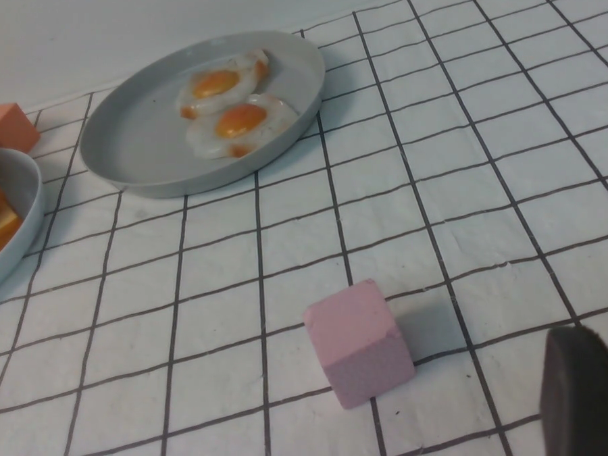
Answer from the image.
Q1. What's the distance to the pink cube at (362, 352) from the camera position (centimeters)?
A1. 24.3cm

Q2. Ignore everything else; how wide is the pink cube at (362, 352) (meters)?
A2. 0.034m

